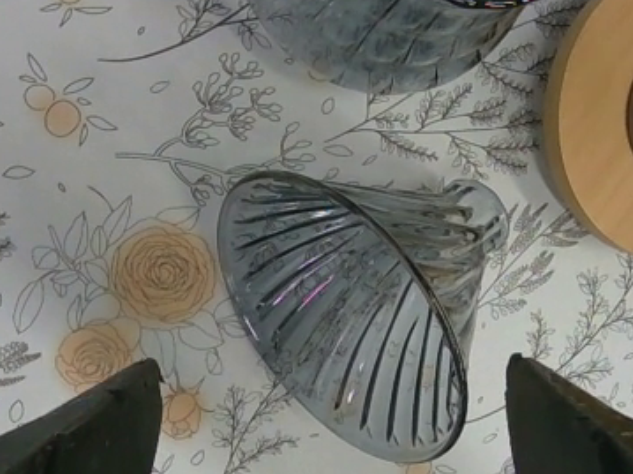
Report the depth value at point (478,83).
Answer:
roughly 27.8 centimeters
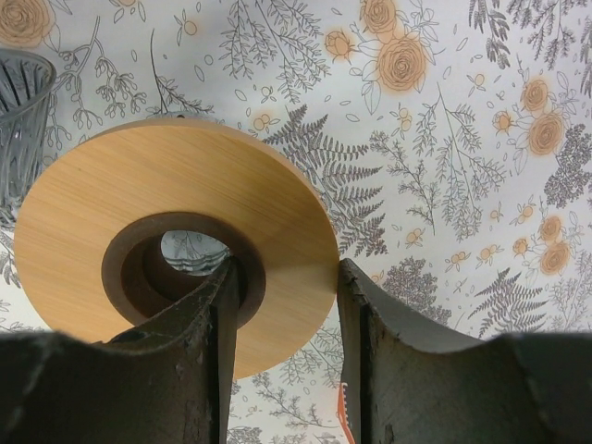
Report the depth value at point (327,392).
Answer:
roughly 38.0 centimeters
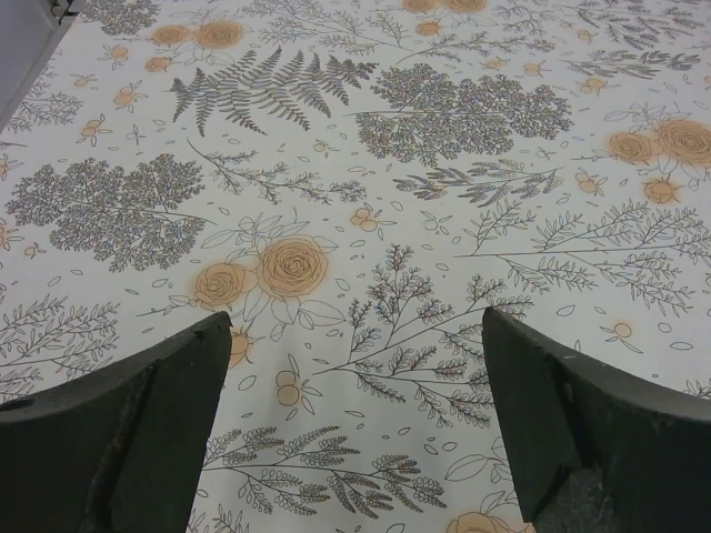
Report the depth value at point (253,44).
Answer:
roughly 35.2 centimeters
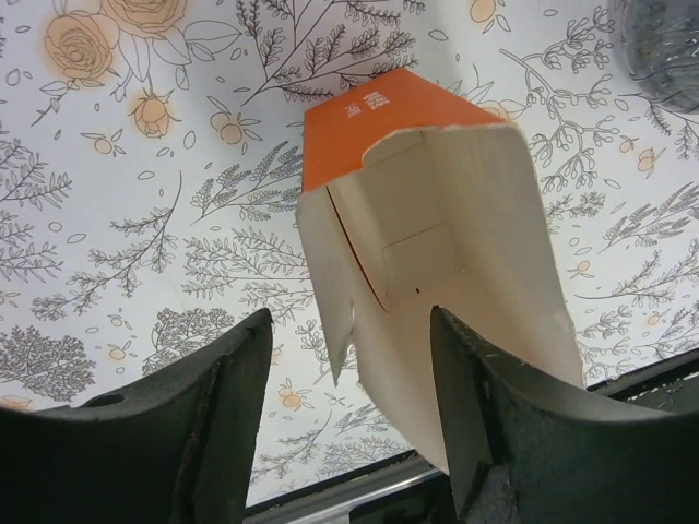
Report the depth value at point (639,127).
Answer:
roughly 24.6 centimeters
